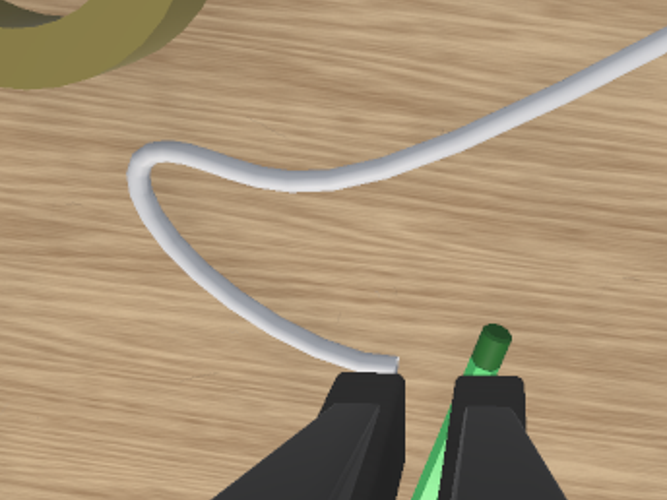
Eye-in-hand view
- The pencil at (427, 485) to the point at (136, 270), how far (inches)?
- 4.8 in
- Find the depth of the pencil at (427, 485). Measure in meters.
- 0.282 m
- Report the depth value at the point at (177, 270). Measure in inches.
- 11.2 in
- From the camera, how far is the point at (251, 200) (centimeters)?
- 26.6 cm
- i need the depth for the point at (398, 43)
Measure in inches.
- 9.1 in
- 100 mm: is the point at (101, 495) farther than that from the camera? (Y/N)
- Y
